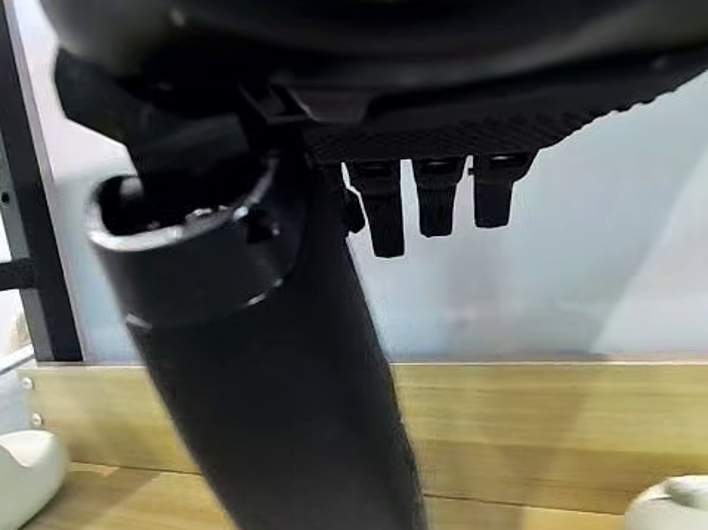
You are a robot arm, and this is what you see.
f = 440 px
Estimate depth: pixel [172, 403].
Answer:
From the viewpoint of this photo, pixel [172, 403] is 6.9 cm away.
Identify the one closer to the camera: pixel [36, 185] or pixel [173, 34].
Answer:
Measured from the camera, the closer of pixel [36, 185] and pixel [173, 34] is pixel [173, 34].
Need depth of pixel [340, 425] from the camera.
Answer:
The camera is separated from pixel [340, 425] by 7.1 cm.
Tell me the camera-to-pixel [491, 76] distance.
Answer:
Pixel [491, 76] sits 5.1 cm from the camera.
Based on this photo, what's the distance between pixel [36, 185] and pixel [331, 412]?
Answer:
As the crow flies, pixel [36, 185] to pixel [331, 412] is 57.7 cm.
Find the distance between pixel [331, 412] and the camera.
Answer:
The range from the camera to pixel [331, 412] is 6.9 cm.
